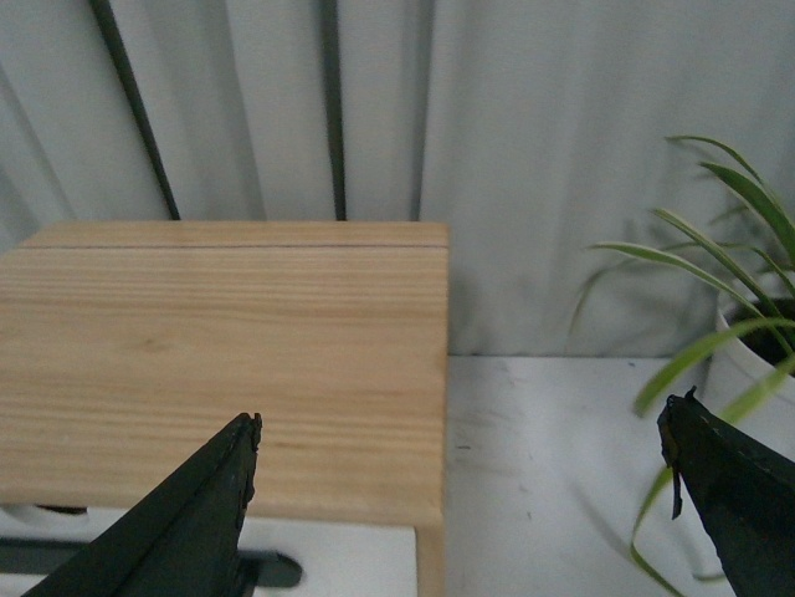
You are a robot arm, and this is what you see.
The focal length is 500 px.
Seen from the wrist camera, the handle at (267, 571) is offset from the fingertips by 2.6 inches to the left.
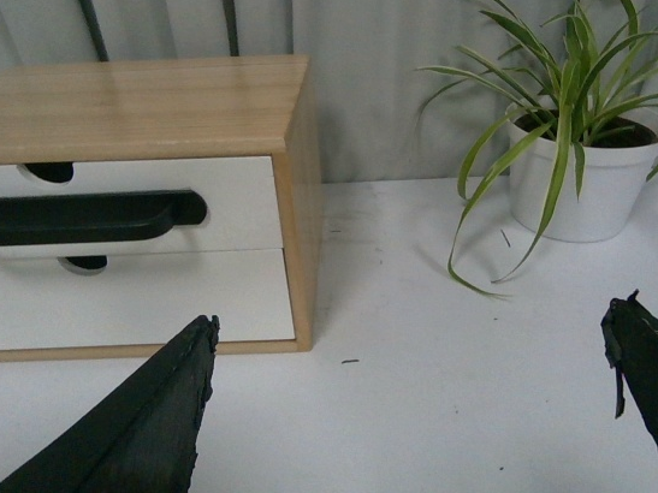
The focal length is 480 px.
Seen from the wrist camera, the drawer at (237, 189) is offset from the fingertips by 3.6 inches to the left.
